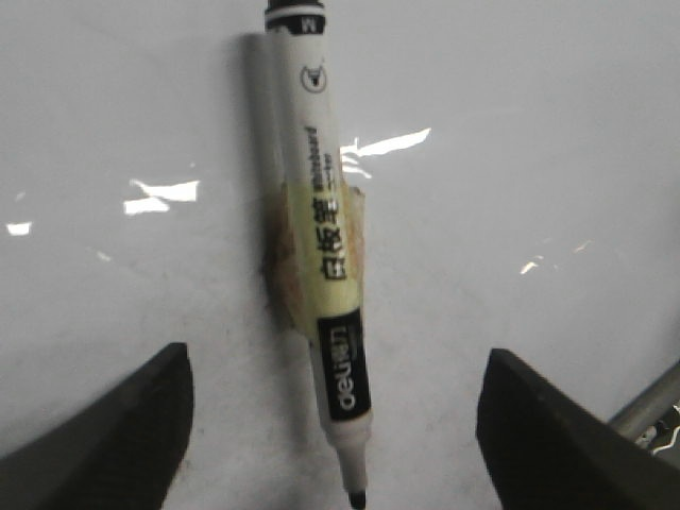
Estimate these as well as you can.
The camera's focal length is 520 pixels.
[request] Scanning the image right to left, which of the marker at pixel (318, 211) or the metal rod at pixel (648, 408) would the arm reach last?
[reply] The marker.
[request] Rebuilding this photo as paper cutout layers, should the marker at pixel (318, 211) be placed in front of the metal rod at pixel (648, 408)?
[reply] Yes.
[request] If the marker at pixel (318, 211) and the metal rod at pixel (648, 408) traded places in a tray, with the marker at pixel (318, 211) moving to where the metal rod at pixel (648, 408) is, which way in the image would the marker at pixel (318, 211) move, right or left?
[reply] Right.
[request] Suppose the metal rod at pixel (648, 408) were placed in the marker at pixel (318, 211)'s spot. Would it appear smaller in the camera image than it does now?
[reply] No.
